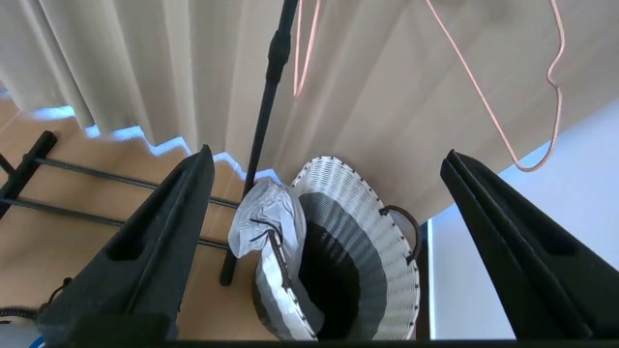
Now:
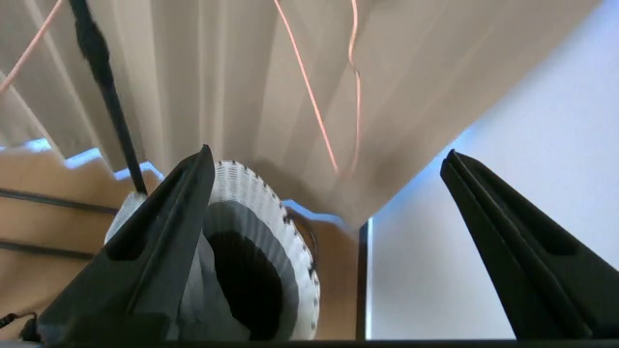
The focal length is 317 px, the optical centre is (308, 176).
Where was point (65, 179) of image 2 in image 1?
[158, 166]
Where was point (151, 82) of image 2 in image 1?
[260, 82]
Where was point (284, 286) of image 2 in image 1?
[363, 276]
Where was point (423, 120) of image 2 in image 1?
[508, 128]
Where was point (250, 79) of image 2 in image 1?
[350, 84]
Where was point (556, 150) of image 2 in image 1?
out of view
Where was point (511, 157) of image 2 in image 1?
[602, 164]
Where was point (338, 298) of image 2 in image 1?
hidden
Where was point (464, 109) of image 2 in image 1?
[552, 119]
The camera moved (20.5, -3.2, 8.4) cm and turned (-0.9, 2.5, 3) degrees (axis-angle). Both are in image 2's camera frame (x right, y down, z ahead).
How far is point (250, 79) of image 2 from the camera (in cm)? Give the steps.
Same point in image 1: (350, 84)
Lens distortion: small
With the camera's turn undone = (350, 84) rotated by (0.9, -2.5, -3) degrees = (331, 77)
Shift in x = 331 - 250 = 81 px
Pixels from centre = 331 - 308 = 23 px
Depth = (focal length * move right - pixels from centre * move ahead) / shift = (317 * 20.5 - 23 * 8.4) / 81 = (6498.5 - 193.2) / 81 = 6305.3 / 81 = 77.8 cm
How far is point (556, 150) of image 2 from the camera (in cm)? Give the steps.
Same point in image 1: out of view, so can't triangulate
Depth by eye: about 54.7 cm
